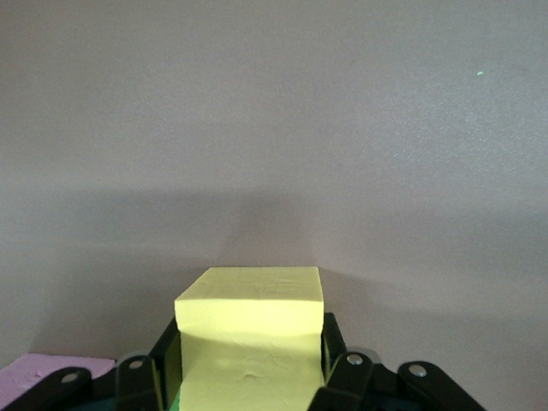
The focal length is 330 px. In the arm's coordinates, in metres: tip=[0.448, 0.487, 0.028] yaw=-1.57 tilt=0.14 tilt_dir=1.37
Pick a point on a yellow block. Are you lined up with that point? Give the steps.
Yellow block: at (250, 323)
Spot straight below the gripper: (254, 327)
Error right in the image ≈ 0.006 m
Error up in the image ≈ 0.018 m
Image right, in the arm's axes = (cos(yaw), sin(yaw)) = (cos(-1.57), sin(-1.57)) = (0.001, -1.000)
Image up, in the arm's axes = (-sin(yaw), cos(yaw)) = (1.000, 0.001)
Move = error right × image right + error up × image up = 0.006 × (0.001, -1.000) + 0.018 × (1.000, 0.001) = (0.018, -0.006) m
Target = tip + move = (0.448, 0.487) + (0.018, -0.006) = (0.466, 0.481) m
Length of the move = √(0.018² + (-0.006)²) = 0.019 m
Lined up (within 0.02 m)? 0.019 < 0.02, so yes
